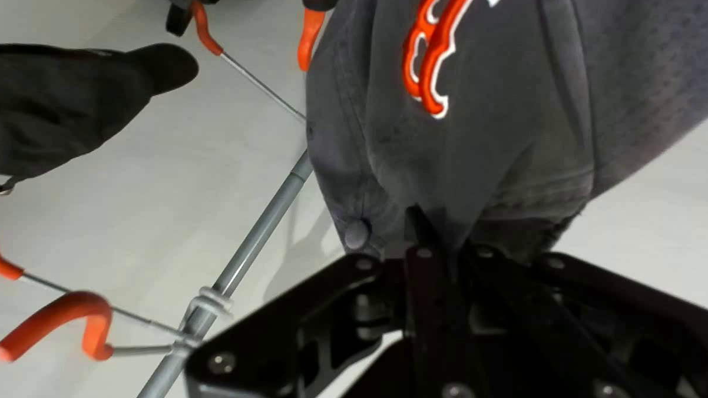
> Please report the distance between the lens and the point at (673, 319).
roughly 3.8in
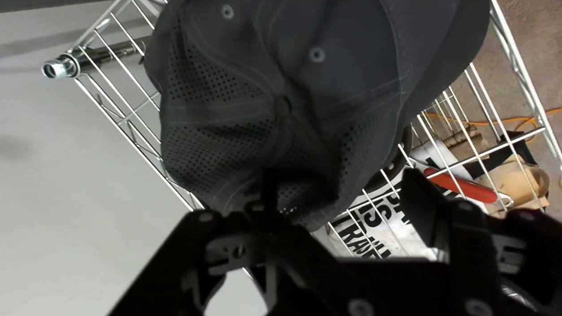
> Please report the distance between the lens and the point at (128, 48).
roughly 18.0in
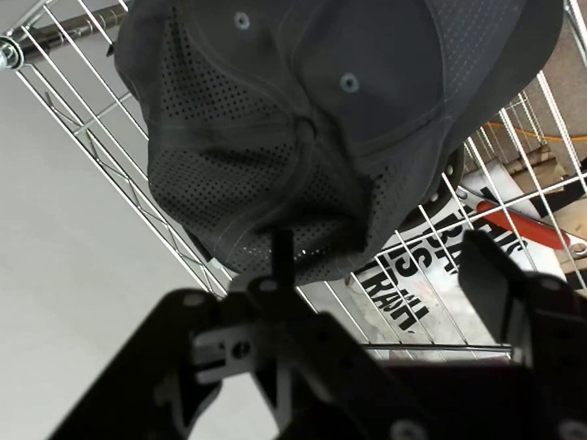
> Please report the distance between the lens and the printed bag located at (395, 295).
roughly 29.7in
